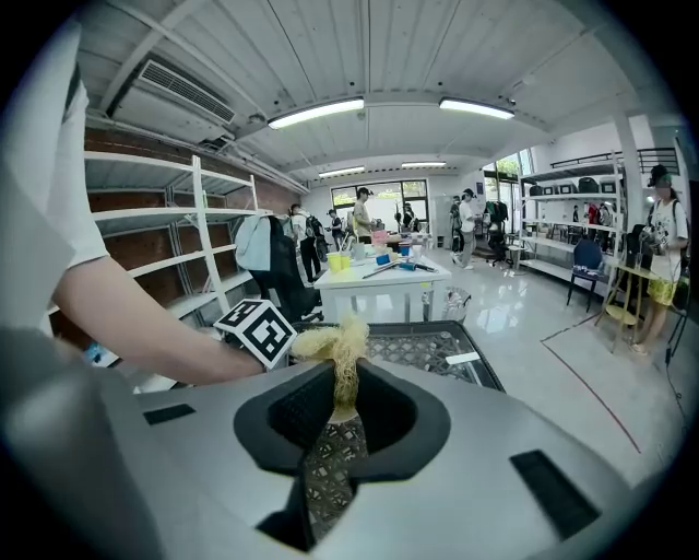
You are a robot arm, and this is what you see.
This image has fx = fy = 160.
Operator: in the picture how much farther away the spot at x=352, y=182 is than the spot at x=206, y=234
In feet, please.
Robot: 10.3
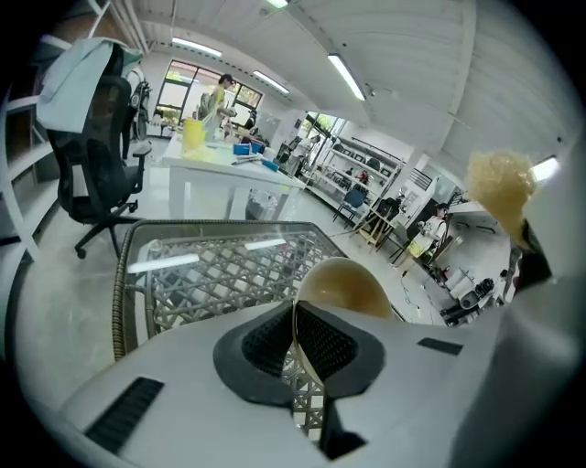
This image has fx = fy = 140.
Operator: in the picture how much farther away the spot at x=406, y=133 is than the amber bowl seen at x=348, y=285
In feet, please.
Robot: 7.5
